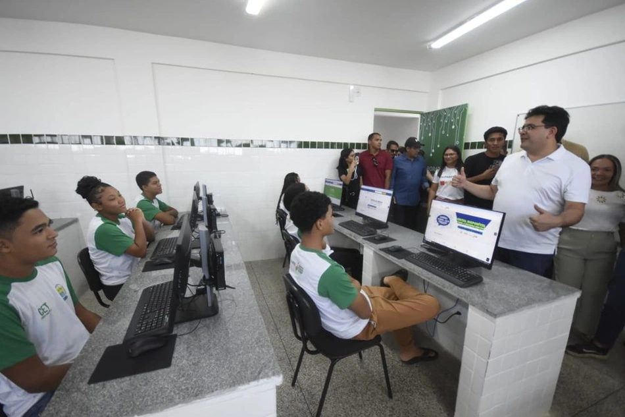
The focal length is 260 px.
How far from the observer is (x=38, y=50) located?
107 inches

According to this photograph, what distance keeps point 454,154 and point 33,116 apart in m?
4.79

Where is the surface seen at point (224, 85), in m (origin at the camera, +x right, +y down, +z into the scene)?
(-1.15, -1.60, 3.42)

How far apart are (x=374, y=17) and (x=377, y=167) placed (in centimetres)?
183

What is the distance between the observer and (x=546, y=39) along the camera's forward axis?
2854 mm

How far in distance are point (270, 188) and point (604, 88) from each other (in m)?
3.75

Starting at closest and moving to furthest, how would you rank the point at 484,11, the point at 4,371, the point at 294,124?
the point at 4,371 → the point at 484,11 → the point at 294,124

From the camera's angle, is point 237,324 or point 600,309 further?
point 600,309

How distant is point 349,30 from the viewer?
2.92 m

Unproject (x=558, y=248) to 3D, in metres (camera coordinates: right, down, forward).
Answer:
(2.09, 0.34, 2.22)

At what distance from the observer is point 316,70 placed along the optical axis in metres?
3.76

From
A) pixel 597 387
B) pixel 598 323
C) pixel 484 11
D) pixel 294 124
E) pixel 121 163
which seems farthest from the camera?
pixel 294 124

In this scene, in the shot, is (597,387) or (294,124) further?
(294,124)

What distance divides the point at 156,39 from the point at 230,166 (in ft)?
5.42

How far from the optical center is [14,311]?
90 centimetres

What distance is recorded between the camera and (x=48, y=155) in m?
2.91

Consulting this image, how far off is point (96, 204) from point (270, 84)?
268 cm

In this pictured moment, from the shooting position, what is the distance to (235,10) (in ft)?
8.34

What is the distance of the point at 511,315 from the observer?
1229 mm

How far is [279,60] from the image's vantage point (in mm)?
3580

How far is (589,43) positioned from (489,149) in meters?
1.26

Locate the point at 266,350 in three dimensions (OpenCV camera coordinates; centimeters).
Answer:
(-18, 54, 100)
